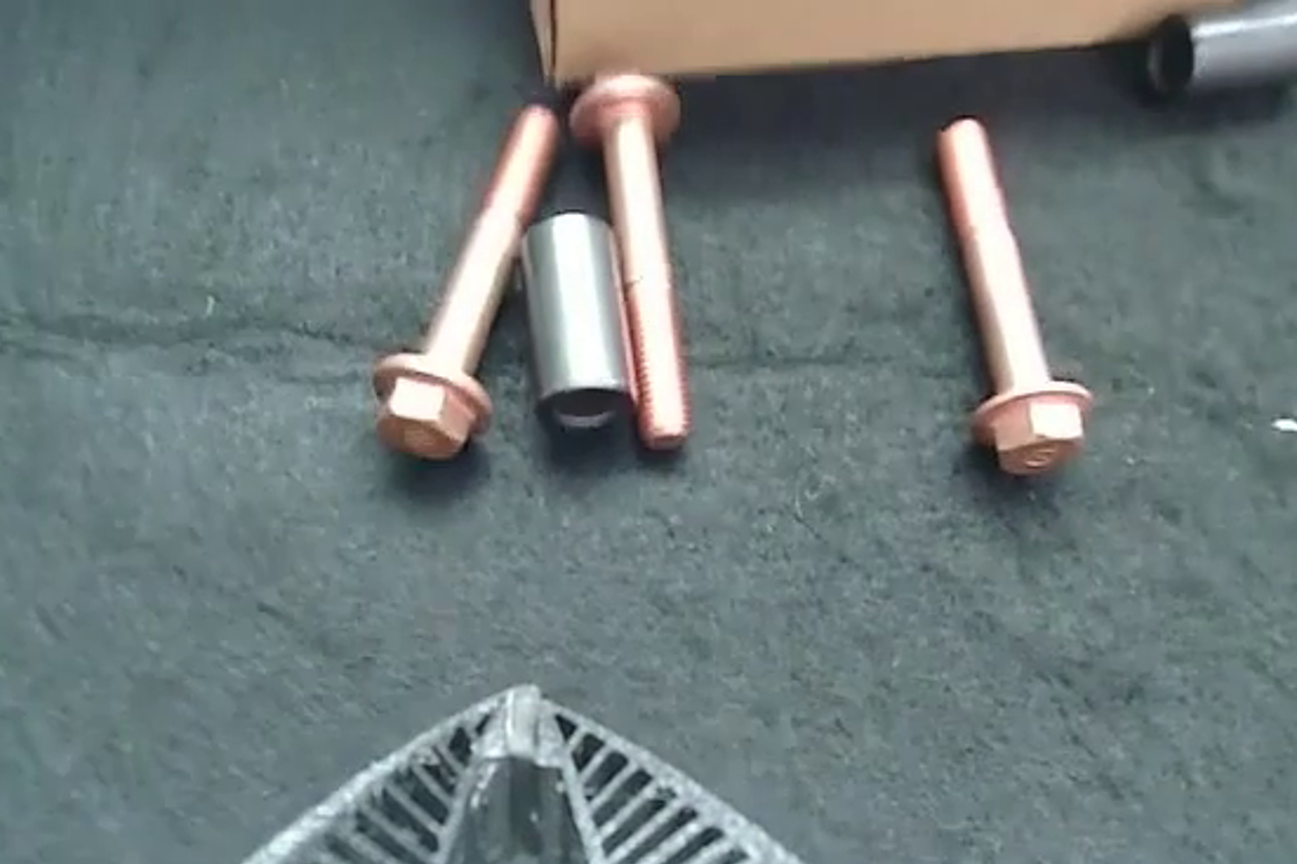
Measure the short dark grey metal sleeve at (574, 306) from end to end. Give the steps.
True size ≈ 4.5 cm
Endpoints: (562, 215), (590, 428)
Size in pixels = √((590 − 562)² + (428 − 215)²) = 215 px
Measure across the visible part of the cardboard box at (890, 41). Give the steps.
True size ≈ 14.0 cm
Endpoints: (540, 41), (1107, 41)
Size in pixels = 1107 − 540 = 567 px
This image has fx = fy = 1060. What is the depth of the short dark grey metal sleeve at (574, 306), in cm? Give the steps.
Depth = focal length × true size / size in pixels = 1060 × 4.5 / 215 = 22.2 cm
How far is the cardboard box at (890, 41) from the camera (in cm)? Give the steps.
Depth = focal length × true size / size in pixels = 1060 × 14.0 / 567 = 26.2 cm
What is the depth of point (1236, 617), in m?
0.19
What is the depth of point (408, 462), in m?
0.21
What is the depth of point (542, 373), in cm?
20.7
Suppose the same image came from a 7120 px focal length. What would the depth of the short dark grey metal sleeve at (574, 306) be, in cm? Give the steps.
Depth = focal length × true size / size in pixels = 7120 × 4.5 / 215 = 149.0 cm
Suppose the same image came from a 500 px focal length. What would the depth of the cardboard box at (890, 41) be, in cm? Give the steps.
Depth = focal length × true size / size in pixels = 500 × 14.0 / 567 = 12.3 cm
